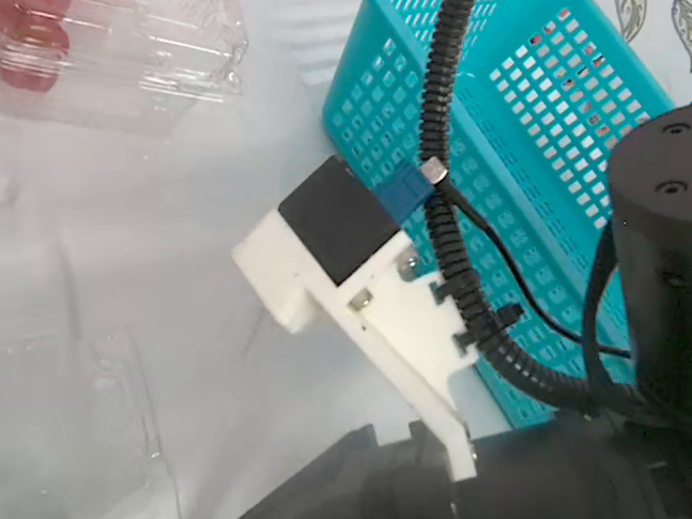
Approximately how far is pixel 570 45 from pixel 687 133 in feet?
1.320

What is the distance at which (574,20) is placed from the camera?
0.540 meters

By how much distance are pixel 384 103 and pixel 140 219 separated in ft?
0.479

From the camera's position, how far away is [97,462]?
0.932ft

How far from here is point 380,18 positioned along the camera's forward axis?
0.360 m

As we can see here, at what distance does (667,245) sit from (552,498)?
70 mm

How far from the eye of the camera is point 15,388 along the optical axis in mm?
277

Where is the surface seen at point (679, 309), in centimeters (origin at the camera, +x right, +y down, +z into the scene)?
(7.1, 0.9, 15.8)

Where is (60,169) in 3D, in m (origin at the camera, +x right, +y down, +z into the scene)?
(-0.135, -0.041, 0.330)

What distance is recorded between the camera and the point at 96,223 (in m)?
0.330

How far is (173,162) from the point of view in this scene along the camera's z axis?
0.373 meters

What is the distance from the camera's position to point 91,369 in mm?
298

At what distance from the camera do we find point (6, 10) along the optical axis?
0.268m

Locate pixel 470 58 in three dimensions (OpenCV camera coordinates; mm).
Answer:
(98, -154, 569)

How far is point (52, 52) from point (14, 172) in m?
0.059

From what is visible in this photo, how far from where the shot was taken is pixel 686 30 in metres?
0.663
